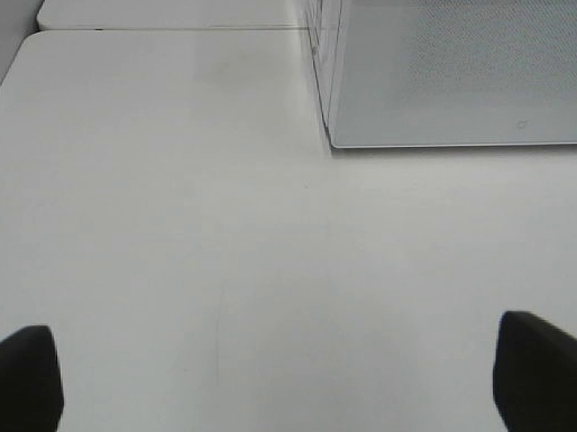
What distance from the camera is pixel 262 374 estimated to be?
384mm

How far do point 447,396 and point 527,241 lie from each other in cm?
16.6

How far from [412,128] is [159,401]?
32.1 cm

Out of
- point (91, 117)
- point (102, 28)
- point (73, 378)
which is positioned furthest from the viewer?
point (102, 28)

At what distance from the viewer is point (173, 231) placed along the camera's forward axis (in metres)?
0.468

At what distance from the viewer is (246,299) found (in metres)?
0.425

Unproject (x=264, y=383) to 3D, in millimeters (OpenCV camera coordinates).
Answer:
(-17, 114, 379)

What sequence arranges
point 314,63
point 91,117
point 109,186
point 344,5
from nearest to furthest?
1. point 344,5
2. point 109,186
3. point 91,117
4. point 314,63

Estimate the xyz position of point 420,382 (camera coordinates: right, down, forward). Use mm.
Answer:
(90, 114, 386)

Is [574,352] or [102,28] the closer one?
[574,352]

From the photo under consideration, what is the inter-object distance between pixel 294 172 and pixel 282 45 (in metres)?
0.225

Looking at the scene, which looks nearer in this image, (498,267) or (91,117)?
(498,267)

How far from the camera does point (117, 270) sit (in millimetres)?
438

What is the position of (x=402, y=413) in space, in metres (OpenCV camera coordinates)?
(0.074, 0.129, 0.370)

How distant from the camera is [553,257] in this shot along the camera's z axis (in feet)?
1.522

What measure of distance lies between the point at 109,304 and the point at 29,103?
284 mm

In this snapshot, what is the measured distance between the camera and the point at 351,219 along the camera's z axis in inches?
19.13

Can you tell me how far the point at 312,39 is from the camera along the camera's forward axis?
0.648 metres

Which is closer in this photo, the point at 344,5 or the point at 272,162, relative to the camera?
the point at 344,5

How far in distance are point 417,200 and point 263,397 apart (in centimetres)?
23.1

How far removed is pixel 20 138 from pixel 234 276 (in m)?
0.275

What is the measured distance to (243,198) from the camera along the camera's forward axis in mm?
498

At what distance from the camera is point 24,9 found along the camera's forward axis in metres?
0.668
